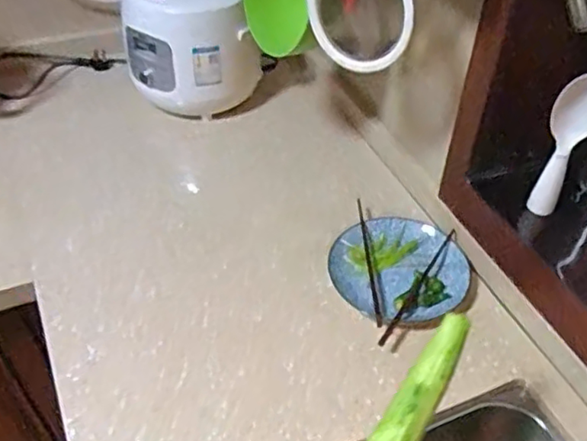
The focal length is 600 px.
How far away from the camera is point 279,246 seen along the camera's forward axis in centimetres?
87.2

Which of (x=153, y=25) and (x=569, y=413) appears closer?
(x=569, y=413)

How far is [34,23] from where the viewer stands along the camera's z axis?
1228 millimetres

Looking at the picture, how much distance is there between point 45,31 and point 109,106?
0.23 metres

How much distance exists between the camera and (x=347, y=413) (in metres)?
0.69

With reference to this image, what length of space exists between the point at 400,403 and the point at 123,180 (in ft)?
2.25

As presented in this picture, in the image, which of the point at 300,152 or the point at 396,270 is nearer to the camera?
the point at 396,270

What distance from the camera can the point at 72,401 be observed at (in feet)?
2.30

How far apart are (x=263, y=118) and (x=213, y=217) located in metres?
0.28

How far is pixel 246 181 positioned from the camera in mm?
990

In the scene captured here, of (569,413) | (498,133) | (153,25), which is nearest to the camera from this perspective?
(569,413)

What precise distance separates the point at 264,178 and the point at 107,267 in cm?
28.4

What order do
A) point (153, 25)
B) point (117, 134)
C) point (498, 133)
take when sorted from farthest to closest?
point (117, 134) → point (153, 25) → point (498, 133)

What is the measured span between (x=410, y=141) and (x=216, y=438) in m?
0.53

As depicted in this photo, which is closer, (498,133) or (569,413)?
(569,413)

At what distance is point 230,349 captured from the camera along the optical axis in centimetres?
75.6

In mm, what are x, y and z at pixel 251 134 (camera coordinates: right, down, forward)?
(-71, -147, 1089)

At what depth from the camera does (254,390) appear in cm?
72.0

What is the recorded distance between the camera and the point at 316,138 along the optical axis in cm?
107.1

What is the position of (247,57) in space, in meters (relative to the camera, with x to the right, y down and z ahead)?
(-0.074, -0.268, 1.050)

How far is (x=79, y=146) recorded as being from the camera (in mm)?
1086

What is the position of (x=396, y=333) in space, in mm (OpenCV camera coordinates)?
(135, 148, 770)

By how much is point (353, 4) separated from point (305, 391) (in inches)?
18.57
